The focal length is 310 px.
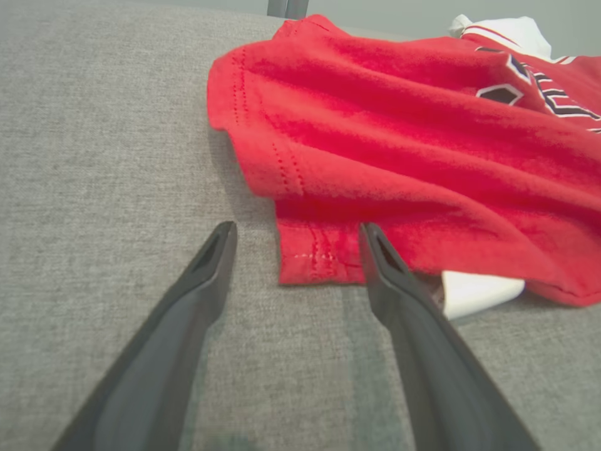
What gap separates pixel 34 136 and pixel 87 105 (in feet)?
0.092

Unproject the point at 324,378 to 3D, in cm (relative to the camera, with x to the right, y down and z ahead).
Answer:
(0.7, 4.6, 9.4)

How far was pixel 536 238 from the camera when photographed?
0.129m

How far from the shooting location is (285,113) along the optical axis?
13.0 centimetres

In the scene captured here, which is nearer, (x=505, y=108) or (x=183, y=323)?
(x=183, y=323)

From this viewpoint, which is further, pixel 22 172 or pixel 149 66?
pixel 149 66

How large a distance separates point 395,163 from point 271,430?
106mm

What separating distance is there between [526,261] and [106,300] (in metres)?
0.145

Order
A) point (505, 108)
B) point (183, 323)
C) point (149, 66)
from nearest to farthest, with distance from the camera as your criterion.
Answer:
point (183, 323) < point (505, 108) < point (149, 66)

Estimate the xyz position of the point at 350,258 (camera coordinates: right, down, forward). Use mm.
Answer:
(18, 12, 113)

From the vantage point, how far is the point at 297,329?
100mm

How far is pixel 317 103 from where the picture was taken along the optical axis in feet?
0.461

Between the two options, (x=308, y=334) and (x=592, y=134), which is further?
(x=592, y=134)

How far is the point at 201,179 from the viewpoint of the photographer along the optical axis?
4.88 inches

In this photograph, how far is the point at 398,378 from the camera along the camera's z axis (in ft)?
0.323

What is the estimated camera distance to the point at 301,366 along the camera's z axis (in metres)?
0.094

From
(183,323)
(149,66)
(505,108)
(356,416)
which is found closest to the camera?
(183,323)

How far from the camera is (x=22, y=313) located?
0.084 meters

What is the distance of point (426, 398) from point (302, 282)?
5.3 centimetres

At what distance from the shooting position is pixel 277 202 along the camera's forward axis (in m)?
0.114

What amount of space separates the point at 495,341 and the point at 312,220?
79 mm

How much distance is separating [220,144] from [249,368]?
0.095 metres

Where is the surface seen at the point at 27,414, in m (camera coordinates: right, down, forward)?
(-0.071, 0.049, 0.073)
